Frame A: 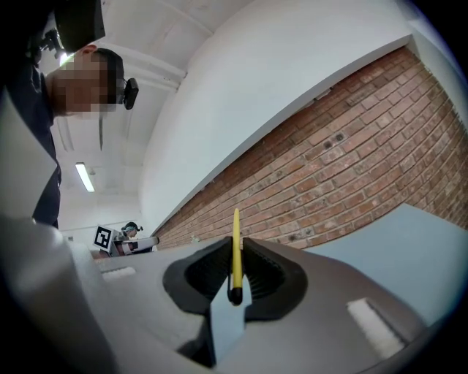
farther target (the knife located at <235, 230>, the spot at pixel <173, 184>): the spot at pixel <173, 184>
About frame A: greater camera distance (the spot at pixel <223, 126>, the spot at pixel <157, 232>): the spot at pixel <157, 232>
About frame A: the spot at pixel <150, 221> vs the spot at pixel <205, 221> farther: the spot at pixel <150, 221>
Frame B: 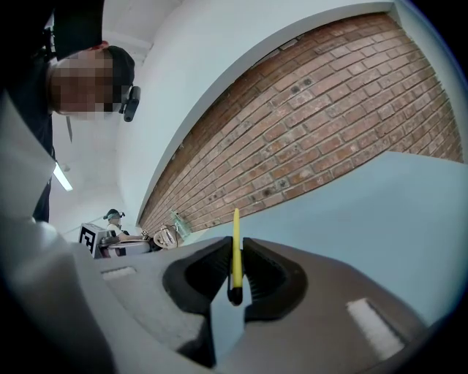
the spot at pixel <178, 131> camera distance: 587 mm
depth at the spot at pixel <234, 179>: 640 mm
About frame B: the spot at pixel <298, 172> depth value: 471 mm
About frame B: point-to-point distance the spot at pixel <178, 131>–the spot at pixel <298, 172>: 695 mm
